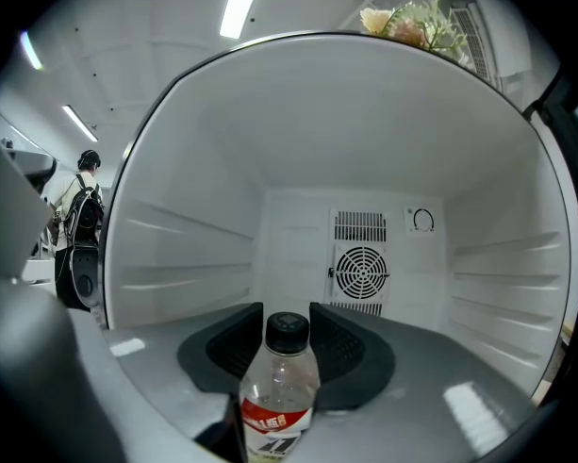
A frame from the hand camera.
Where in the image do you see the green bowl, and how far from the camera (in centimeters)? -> green bowl not visible
